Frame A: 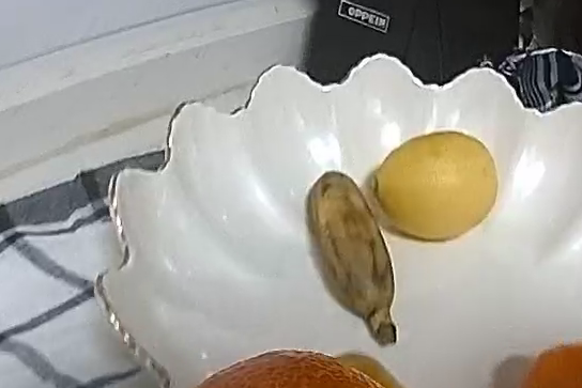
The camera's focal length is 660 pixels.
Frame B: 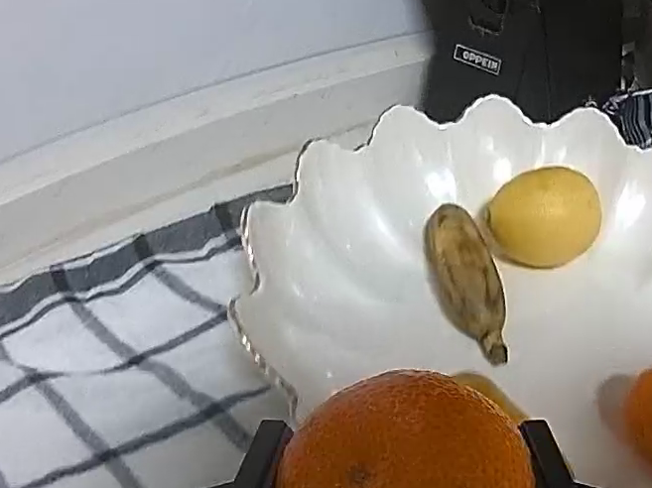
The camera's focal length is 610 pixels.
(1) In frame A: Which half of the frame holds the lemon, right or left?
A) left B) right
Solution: B)
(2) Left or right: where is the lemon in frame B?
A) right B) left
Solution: A)
